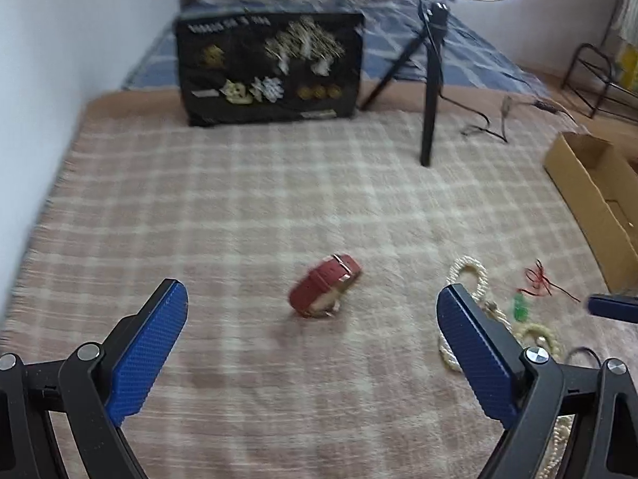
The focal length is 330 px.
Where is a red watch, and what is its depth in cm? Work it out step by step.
Location: (314, 296)
Opposite edges: (299, 314), (354, 259)
Apparent size = sqrt((354 - 299)**2 + (314 - 259)**2) = 78 px
Physical size ~ 5.8 cm
Distance = focal length * physical size / apparent size = 330 * 5.8 / 78 = 24.5 cm
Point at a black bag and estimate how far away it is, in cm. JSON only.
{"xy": [247, 66], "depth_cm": 37.7}
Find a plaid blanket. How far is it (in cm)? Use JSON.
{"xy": [341, 424], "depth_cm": 19.3}
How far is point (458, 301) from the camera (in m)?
0.095
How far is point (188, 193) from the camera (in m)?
0.332
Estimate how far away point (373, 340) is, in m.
0.241
